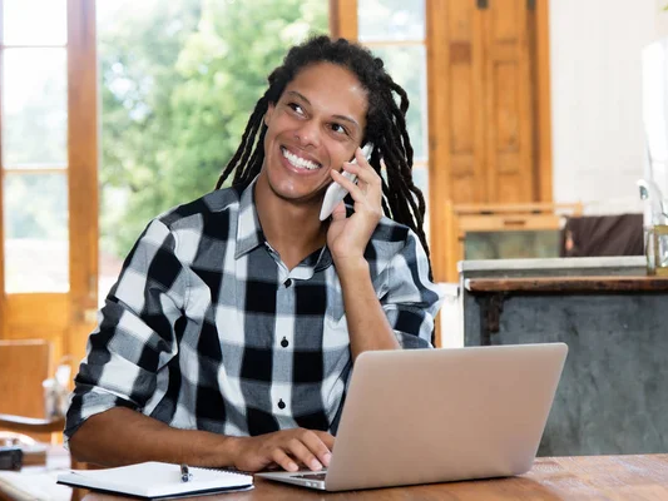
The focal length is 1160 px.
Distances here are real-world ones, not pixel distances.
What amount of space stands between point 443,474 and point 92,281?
4922 mm

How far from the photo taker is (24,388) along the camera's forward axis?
519cm

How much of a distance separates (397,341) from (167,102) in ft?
38.5

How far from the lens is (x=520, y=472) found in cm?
142

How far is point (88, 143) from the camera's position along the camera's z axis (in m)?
6.11

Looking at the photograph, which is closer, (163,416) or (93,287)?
(163,416)

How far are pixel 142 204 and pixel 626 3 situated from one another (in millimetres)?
7898

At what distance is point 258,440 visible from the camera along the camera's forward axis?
1.45 metres

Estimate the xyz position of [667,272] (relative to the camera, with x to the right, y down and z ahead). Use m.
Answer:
(0.96, 0.06, 3.35)

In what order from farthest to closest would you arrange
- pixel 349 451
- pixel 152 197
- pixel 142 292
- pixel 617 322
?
pixel 152 197
pixel 617 322
pixel 142 292
pixel 349 451

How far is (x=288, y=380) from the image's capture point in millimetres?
1834

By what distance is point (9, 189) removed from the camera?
612cm

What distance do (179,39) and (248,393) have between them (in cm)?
1202

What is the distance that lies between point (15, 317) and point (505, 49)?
2.97m

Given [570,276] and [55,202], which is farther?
[55,202]

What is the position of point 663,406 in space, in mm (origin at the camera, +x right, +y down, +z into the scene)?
(938, 444, 3313)

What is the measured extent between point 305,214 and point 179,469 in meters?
0.69

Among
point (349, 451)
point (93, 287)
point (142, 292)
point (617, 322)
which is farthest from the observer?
point (93, 287)

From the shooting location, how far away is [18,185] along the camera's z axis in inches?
239

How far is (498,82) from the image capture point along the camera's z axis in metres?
6.24

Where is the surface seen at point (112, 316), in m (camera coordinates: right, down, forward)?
(-0.33, 0.10, 1.72)

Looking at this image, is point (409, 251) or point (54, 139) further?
point (54, 139)

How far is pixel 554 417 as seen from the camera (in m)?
3.29
